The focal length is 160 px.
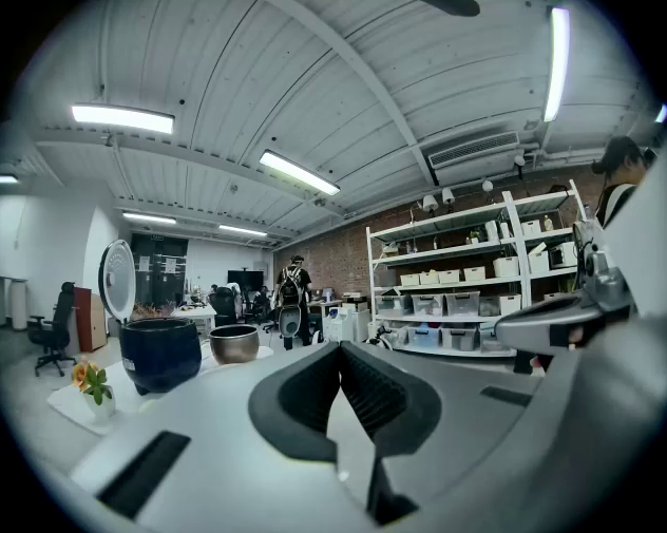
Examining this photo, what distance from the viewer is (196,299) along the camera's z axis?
2.48 metres

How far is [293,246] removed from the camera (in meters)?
4.99

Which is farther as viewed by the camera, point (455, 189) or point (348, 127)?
point (455, 189)

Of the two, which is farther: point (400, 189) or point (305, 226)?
point (305, 226)

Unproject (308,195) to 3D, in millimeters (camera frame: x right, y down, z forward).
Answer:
(-480, -1360, 2880)

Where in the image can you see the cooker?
[159, 355]

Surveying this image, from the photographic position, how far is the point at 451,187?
80.44 inches

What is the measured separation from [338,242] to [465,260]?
105.82 inches

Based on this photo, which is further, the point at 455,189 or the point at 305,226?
the point at 305,226

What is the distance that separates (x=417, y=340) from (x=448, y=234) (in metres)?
1.68

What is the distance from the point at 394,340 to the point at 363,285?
1461mm

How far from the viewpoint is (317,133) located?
1.58 m

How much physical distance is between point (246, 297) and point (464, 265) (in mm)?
5357

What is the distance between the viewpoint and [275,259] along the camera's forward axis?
223.56 inches

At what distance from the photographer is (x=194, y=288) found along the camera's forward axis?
10.138ft

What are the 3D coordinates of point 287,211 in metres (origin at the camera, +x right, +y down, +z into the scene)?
(-1.093, -1.305, 3.586)

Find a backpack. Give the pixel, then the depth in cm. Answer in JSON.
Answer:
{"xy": [291, 285], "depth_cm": 236.6}

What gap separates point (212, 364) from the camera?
0.54 meters

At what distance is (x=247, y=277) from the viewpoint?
4688 millimetres
